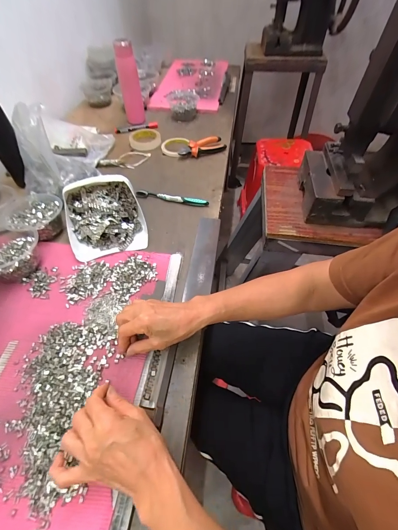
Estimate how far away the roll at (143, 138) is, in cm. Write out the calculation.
Edges: (129, 140), (161, 140)
True size across the view ≈ 10.5 cm
Size in the image = 161 - 129 = 32 px
Focal length ≈ 250 px
Depth = focal length · true size / size in the image = 250 · 10.5 / 32 = 82.0 cm
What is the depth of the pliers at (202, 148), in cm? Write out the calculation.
Edges: (177, 154), (226, 144)
True size across the view ≈ 14.9 cm
Size in the image = √((226 - 177)² + (154 - 144)²) = 50 px
Depth = focal length · true size / size in the image = 250 · 14.9 / 50 = 74.5 cm
